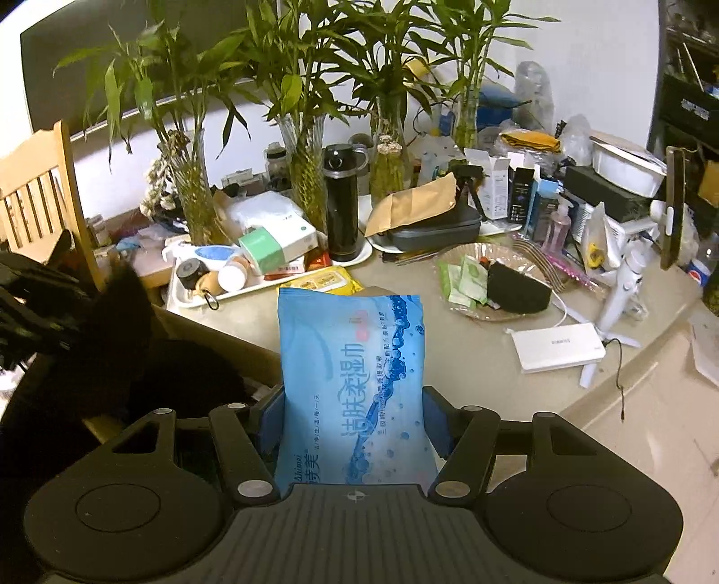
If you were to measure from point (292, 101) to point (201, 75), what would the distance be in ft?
0.592

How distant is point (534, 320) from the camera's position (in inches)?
21.56

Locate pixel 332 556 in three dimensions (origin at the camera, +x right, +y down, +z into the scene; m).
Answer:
(-0.003, 0.036, 0.040)

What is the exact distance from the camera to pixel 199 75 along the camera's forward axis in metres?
0.441

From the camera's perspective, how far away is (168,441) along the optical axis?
0.067 m

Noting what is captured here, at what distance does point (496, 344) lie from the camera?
20.71 inches

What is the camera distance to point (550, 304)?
22.65 inches

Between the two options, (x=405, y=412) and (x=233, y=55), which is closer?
(x=405, y=412)

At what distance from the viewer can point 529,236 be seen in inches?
29.78

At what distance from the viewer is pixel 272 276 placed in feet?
2.186

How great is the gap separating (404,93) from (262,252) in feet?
1.671

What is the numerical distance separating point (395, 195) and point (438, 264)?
17.3cm

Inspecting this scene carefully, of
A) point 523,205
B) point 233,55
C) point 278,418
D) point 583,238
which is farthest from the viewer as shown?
point 523,205

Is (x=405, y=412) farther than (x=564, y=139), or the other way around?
(x=564, y=139)

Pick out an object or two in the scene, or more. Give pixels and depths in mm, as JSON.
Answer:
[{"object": "bright wall", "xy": [345, 132], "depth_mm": 1138}]

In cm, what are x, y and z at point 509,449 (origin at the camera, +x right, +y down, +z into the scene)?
(4.2, 3.7, 8.0)

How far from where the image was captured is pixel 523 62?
1.066 m

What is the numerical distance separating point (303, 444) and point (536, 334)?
0.496m
